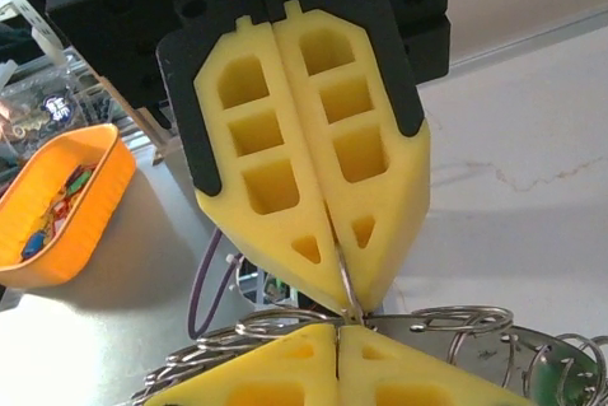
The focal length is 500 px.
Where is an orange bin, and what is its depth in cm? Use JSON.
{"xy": [50, 200], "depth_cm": 73.9}
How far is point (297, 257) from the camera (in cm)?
9.9
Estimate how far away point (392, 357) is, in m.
0.08
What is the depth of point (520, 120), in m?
0.54
